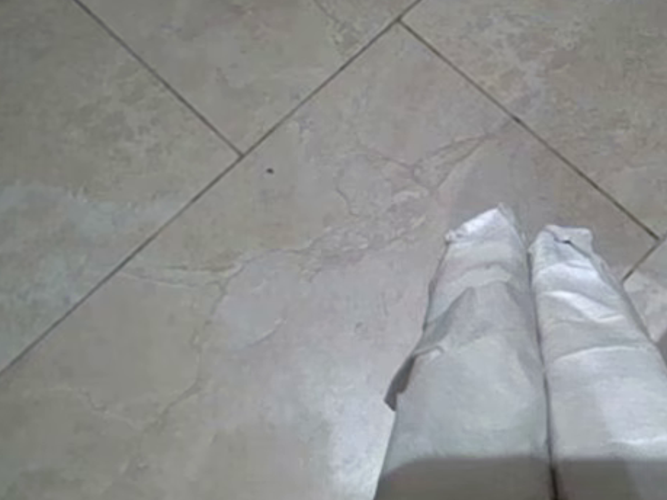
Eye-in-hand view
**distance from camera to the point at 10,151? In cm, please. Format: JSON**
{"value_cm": 92.7}

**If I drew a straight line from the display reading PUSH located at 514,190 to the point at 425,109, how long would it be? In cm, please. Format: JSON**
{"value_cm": null}

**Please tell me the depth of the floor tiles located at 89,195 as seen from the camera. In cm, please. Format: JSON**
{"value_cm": 90.1}

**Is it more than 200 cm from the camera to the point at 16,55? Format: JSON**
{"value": false}

